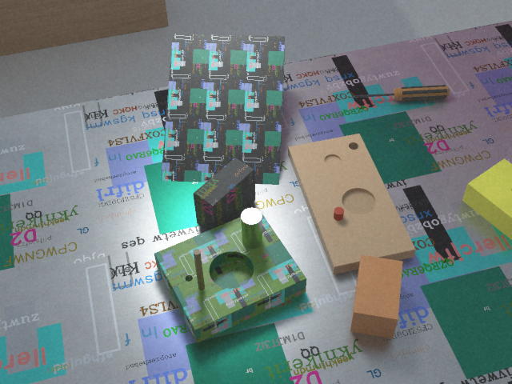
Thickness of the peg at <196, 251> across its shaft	0.7 centimetres
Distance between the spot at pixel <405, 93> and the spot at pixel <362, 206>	21.1 centimetres
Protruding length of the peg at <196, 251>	6.6 centimetres
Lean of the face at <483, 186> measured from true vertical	90 deg
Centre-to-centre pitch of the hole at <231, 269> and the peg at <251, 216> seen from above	4.5 centimetres
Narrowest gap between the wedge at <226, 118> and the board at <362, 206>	1.0 centimetres
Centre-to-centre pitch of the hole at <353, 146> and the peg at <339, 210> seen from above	12.0 centimetres
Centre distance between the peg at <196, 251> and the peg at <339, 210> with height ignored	18.8 centimetres
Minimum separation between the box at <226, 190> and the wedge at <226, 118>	0.8 centimetres
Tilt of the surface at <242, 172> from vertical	89 deg
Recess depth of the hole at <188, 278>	0.7 centimetres
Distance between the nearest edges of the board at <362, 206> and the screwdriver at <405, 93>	7.6 centimetres
